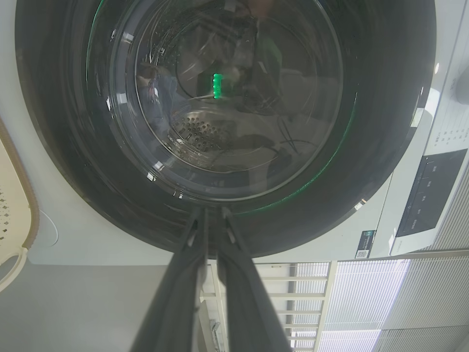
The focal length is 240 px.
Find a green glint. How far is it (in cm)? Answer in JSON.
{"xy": [216, 75], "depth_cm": 35.5}
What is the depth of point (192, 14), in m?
0.316
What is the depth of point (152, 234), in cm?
38.7
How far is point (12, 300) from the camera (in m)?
0.501
